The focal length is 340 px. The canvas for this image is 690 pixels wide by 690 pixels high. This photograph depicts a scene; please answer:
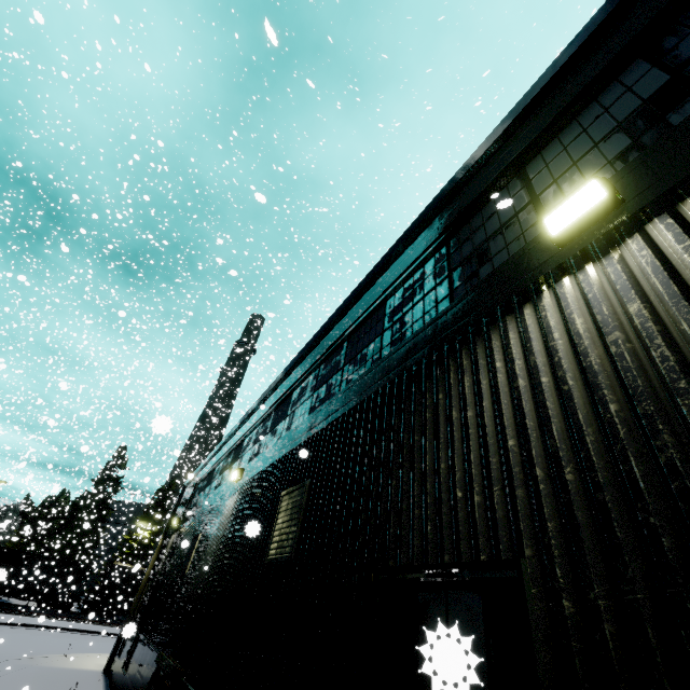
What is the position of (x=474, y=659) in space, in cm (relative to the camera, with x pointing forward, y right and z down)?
(110, 41, 100)

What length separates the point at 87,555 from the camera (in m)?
45.8

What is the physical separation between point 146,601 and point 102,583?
33517 millimetres

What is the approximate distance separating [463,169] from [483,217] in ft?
3.04

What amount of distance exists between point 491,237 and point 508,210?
33 cm

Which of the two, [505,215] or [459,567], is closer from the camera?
[459,567]

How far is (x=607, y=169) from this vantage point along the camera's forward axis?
113 inches

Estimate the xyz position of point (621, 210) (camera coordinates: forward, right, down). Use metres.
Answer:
(2.41, 1.93, -0.94)

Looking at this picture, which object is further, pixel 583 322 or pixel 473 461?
pixel 473 461

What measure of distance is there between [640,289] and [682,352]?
0.49 m

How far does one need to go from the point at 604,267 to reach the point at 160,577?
17.2 m

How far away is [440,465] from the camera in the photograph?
2.87 meters

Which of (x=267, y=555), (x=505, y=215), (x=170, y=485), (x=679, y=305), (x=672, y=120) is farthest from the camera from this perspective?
(x=170, y=485)

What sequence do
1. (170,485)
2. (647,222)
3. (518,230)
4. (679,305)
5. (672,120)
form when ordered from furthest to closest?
(170,485), (518,230), (672,120), (647,222), (679,305)

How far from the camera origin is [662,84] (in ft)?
9.07

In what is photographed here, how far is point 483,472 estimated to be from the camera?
2465 millimetres

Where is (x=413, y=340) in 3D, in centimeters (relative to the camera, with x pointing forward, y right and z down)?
(418, 83, -6)

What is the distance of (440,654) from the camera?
1.12 m

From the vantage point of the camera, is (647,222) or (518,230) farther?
(518,230)

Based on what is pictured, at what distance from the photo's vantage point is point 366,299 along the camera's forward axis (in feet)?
20.9

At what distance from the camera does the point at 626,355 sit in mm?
1963

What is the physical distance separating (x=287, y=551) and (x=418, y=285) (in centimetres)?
411

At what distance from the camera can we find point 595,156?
10.0ft
